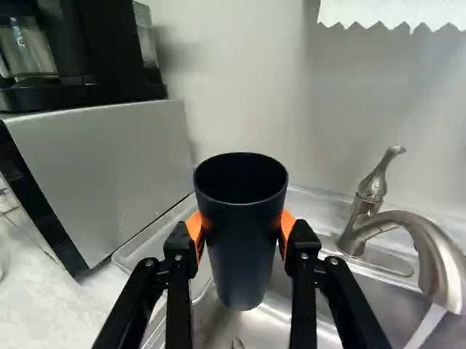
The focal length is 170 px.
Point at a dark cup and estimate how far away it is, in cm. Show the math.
Pixel: (240, 187)
Opposite edges: (240, 153), (240, 310)
Apparent span = 310 - 153 = 157 px
Actual span ~ 16.9 cm
Distance = focal length * actual span / apparent span = 170 * 16.9 / 157 = 18.3 cm
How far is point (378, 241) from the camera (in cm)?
44.1
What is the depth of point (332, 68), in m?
0.370
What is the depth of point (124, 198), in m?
0.380
